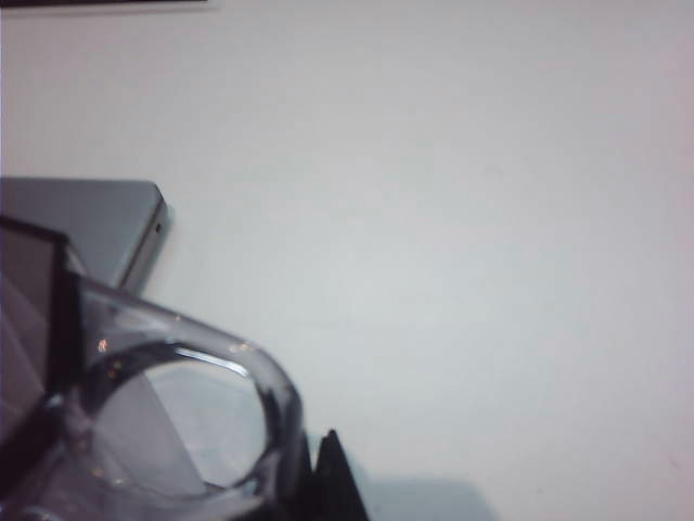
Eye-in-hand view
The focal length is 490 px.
Next, the distance between pixel (40, 64) and the laptop @ (92, 223). (in centimetres) Reply in plain English. Answer: Approximately 21.4 cm.
Give me the difference in range between pixel (40, 64) and pixel (311, 233), the first being farther. (in centimetres) Reply in plain English. Answer: About 11.9 cm further away.
I need to know if the laptop @ (92, 223) is closer than 40 cm to the camera. Write 1 for yes and 0 for no. Answer: 1
please estimate depth for pixel (411, 233)
(in centimetres) Reply in plain English. Answer: Roughly 23.6 cm.
How far off is pixel (566, 34) from whoever took this picture? (in centimetres) Reply in plain English. Answer: The depth is 33.6 cm.
What distance separates pixel (91, 166) from the camera? (in centimetres) Reply in plain English. Answer: 28.3 cm from the camera.
Tell me the distance from the viewpoint to pixel (549, 359). (in centimetres) Reply in plain English. Answer: I'd say 19.2 cm.
